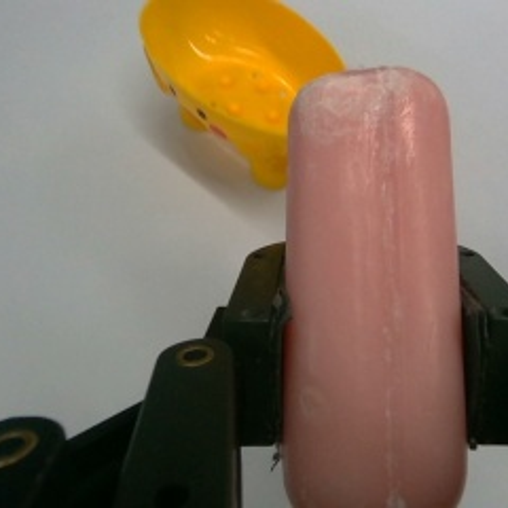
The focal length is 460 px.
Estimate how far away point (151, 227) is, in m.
0.239
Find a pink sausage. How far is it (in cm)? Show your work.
Location: (373, 443)
Endpoints: (288, 287), (458, 287)
Span in the image = 458 - 288 = 170 px
Actual span: about 2.9 cm
Distance = focal length * actual span / span in the image = 460 * 2.9 / 170 = 7.8 cm
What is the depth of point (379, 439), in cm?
7.2
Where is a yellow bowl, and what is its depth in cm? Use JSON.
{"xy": [236, 51], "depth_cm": 25.6}
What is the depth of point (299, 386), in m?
0.077
